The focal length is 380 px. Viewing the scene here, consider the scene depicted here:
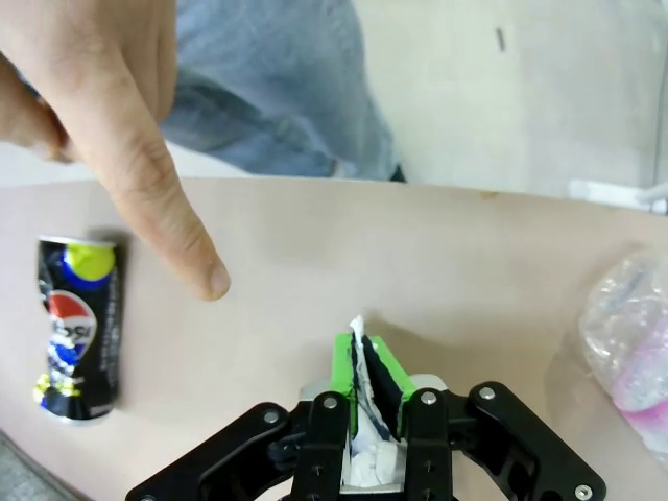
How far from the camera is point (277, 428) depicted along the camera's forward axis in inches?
3.77

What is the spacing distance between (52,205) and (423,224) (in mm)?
265

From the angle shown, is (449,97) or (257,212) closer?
(257,212)

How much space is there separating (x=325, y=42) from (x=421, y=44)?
0.890 metres

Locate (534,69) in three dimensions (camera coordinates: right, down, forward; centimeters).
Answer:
(60.5, -56.7, 92.5)

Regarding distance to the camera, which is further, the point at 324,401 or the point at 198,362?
the point at 198,362

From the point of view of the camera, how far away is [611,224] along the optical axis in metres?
0.134

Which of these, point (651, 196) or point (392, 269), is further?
point (651, 196)

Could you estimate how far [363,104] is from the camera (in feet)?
1.698

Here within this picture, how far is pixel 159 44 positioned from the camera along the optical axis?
0.329ft

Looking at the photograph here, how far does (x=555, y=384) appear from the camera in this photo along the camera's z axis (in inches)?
5.57

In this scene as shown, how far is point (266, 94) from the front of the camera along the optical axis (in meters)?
0.362

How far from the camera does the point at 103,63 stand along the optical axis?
0.073 m

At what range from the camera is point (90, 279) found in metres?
0.179

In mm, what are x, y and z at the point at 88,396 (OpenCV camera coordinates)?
(-141, 79, 181)

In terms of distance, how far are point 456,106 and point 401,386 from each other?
106.4 cm

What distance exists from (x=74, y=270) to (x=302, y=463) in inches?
6.34

